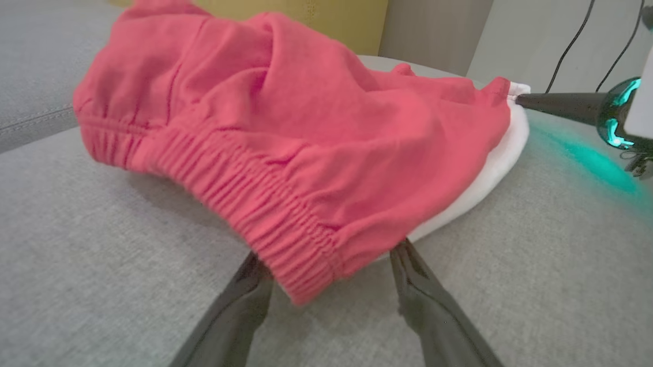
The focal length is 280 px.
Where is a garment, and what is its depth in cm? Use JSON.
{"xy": [285, 143], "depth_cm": 9.4}
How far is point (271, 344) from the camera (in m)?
0.093
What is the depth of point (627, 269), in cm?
15.1
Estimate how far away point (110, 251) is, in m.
0.111
